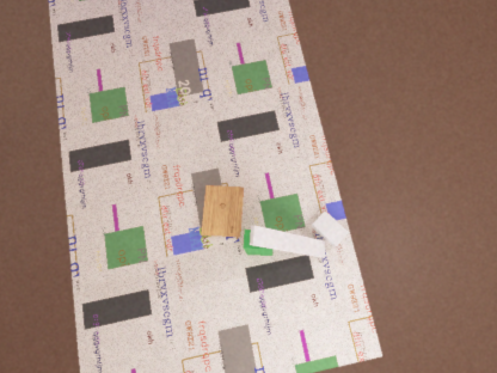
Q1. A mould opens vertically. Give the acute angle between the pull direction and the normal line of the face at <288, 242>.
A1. 47 deg

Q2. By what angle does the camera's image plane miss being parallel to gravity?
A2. 74 deg

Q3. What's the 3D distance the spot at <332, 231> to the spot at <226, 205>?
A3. 27.3 cm

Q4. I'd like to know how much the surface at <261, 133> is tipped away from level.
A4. 0 deg

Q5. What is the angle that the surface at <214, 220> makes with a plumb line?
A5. 90 deg

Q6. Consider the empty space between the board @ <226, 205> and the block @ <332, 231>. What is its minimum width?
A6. 17.6 cm

